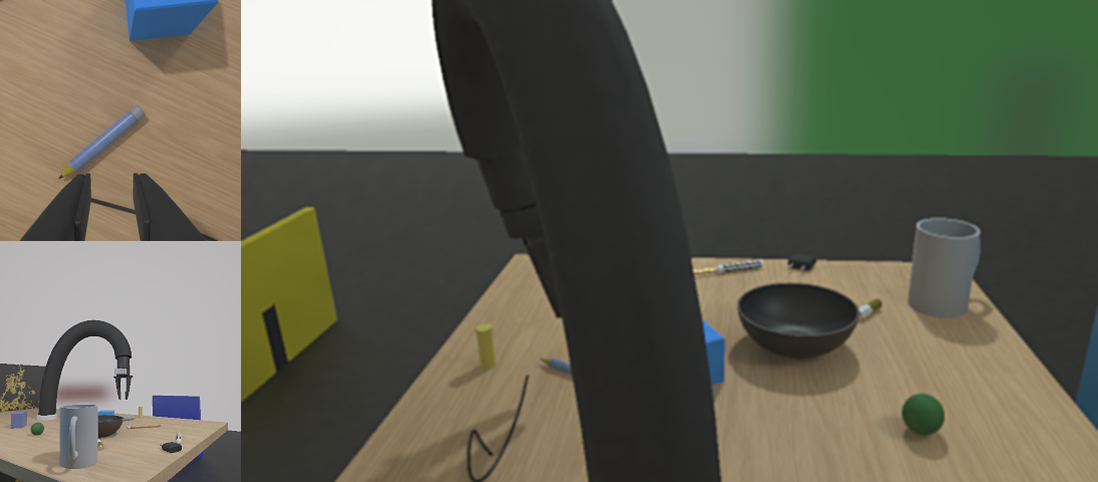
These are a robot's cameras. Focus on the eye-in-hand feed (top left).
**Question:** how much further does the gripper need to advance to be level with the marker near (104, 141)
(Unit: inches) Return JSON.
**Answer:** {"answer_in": 3.1}

